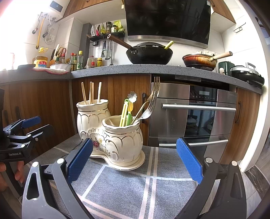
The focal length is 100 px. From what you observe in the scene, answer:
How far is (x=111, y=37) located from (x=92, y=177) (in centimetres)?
61.6

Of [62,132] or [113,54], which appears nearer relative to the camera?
[62,132]

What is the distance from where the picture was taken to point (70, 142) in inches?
12.28

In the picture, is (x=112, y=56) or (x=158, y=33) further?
(x=112, y=56)

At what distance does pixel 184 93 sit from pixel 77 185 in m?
0.549

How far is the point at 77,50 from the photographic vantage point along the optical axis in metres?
0.896

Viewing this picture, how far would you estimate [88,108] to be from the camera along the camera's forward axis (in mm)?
211

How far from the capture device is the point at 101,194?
0.144m

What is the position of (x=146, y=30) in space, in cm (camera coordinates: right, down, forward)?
(12.2, -79.5, 80.2)

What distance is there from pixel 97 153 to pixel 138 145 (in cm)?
11.4

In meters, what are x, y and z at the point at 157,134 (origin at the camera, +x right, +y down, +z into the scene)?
(0.127, 0.127, 0.538)

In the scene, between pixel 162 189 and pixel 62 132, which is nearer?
pixel 162 189

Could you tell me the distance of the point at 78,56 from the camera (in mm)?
744

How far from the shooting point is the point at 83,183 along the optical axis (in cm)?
16.3

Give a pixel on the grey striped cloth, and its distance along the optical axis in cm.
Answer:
(121, 188), 16.4 cm

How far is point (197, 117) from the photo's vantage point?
489 millimetres

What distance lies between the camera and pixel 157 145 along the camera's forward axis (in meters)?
0.553

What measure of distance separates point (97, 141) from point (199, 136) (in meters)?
0.561
